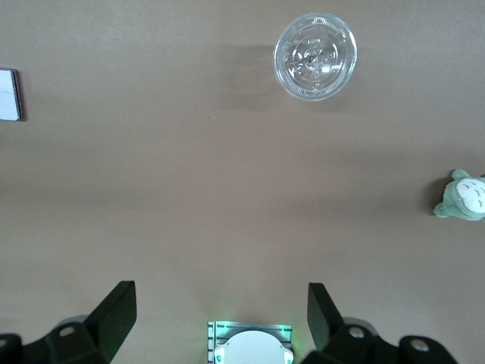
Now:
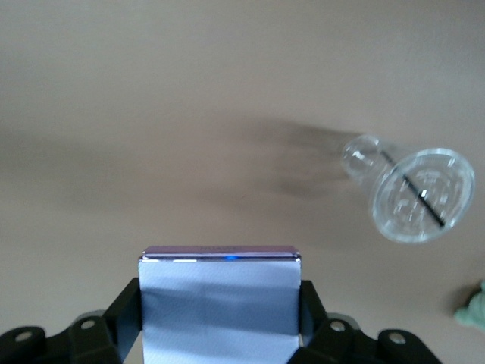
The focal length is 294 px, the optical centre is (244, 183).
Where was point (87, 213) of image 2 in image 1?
[94, 150]
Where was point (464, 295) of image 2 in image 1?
[438, 190]
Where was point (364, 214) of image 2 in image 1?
[316, 118]
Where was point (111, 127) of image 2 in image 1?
[100, 76]
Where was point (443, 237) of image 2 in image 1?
[399, 131]
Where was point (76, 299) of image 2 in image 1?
[98, 229]
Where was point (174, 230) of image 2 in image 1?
[161, 155]
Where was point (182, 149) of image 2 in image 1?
[153, 84]
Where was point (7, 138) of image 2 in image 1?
[33, 97]
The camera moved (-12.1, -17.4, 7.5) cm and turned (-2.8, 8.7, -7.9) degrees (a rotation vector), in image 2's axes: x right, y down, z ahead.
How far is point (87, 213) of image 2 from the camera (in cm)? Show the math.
In image 1: (94, 150)
Lens distortion: small
Without the rotation = (94, 150) rotated by (2.8, -8.7, 7.9) degrees = (39, 106)
Parallax in y = 106 - 213 = -107 px
Pixels from centre = 106 - 183 = -77 px
Depth = (focal length · move down - pixels from centre · move ahead) / parallax = (294 · (-17.4) - (-77) · 7.5) / (-107) = (-5115.6 - (-577.5)) / (-107) = -4538.1 / (-107) = 42.4 cm
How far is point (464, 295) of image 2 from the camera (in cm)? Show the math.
In image 1: (438, 190)
Lens distortion: small
Without the rotation = (438, 190) rotated by (2.8, -8.7, 7.9) degrees = (378, 197)
Parallax in y = 197 - 295 = -98 px
Pixels from centre = 197 - 183 = 14 px
Depth = (focal length · move down - pixels from centre · move ahead) / parallax = (294 · (-17.4) - 14 · 7.5) / (-98) = (-5115.6 - 105) / (-98) = -5220.6 / (-98) = 53.3 cm
